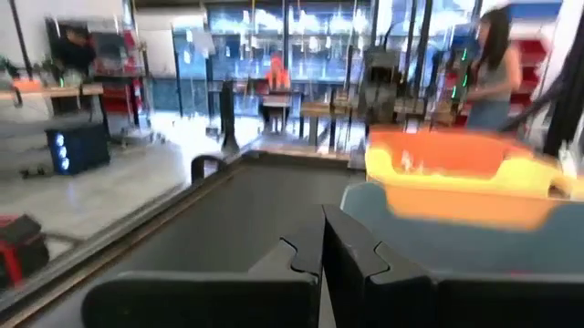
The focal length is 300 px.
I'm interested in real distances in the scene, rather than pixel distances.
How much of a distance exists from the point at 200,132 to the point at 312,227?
13.334 ft

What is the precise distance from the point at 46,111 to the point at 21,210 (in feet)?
4.451

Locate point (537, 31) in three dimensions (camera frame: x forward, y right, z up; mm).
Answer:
(2987, 2482, 1386)

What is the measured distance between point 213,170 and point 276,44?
3271 millimetres

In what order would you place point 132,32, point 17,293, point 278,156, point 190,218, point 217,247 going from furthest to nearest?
point 132,32, point 278,156, point 190,218, point 217,247, point 17,293

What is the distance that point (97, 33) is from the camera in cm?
340.5

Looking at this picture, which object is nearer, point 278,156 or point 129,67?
point 278,156

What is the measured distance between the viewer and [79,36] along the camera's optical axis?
3.191 m

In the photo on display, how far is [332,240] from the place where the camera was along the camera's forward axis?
8.5cm

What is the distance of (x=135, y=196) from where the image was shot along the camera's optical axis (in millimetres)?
2227

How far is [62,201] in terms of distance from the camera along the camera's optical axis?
213.0 cm

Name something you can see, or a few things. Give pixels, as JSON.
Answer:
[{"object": "standing person", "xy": [497, 63]}]

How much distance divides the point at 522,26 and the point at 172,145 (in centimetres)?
394.4

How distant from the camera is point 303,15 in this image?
139.03 inches

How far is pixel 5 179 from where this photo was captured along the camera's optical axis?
245.2 cm

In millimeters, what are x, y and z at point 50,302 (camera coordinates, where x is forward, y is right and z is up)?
(359, -300, -167)

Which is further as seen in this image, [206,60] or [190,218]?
[206,60]

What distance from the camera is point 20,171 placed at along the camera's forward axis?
8.584ft
